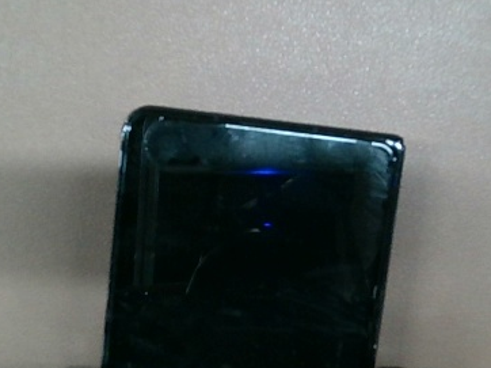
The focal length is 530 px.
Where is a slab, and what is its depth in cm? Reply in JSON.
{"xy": [255, 279], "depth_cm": 13.2}
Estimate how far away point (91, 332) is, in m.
0.147
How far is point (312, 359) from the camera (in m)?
0.135
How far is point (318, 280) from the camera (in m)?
0.132
